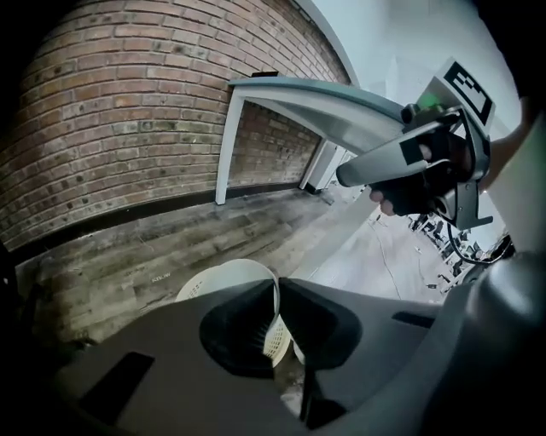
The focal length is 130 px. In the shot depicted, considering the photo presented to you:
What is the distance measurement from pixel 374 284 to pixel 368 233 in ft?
2.716

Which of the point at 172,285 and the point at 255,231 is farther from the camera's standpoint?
the point at 255,231

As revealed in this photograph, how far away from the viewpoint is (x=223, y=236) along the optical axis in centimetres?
69.6

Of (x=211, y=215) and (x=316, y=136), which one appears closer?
(x=211, y=215)

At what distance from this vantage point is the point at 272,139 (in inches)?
34.95

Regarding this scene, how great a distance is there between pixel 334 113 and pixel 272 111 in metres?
0.661

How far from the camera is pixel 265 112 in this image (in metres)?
0.700

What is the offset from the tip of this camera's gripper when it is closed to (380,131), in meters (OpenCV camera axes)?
(0.223, -0.243, 0.099)

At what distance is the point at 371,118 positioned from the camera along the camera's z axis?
0.671ft

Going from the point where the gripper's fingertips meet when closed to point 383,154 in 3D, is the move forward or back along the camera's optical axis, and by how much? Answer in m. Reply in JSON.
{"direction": "back", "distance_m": 0.030}

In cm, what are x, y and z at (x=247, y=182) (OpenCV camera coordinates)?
(-22.6, -27.7, 101.4)

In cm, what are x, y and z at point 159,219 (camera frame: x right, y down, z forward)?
(-66.8, 1.5, 59.9)

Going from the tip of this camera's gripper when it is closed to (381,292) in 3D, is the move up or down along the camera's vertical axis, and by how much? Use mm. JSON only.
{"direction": "down", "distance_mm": 556}

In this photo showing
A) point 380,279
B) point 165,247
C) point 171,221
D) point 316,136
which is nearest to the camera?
point 165,247

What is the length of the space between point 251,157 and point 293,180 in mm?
714

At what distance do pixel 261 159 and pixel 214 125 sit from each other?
0.449m

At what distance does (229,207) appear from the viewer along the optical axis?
90.0cm

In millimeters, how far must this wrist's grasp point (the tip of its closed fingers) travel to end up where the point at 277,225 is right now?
835

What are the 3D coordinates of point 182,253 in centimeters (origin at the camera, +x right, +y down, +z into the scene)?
(-44.2, 17.6, 52.7)

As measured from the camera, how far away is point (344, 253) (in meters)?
0.989

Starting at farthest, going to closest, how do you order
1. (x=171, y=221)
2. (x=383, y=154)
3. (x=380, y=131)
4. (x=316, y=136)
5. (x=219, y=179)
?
(x=316, y=136) → (x=219, y=179) → (x=171, y=221) → (x=380, y=131) → (x=383, y=154)

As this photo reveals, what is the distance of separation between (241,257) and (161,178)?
1.967 feet

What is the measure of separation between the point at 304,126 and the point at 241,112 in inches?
23.63

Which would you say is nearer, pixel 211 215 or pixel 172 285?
pixel 172 285

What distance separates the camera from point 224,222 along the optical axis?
2.544 feet

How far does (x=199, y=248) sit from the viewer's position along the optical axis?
58.2cm

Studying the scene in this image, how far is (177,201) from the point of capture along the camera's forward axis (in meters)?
0.673
